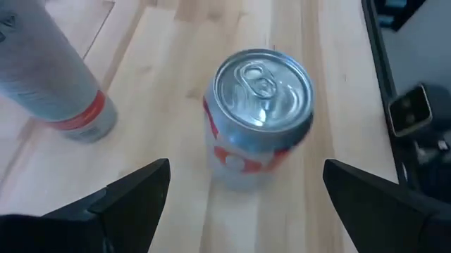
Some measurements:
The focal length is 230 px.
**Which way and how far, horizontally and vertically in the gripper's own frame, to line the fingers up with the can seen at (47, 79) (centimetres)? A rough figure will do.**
left by 13, then up by 3

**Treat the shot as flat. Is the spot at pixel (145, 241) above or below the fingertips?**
below

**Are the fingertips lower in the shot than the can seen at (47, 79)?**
yes

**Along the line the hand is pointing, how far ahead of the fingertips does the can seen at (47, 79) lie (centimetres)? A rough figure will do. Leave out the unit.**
6

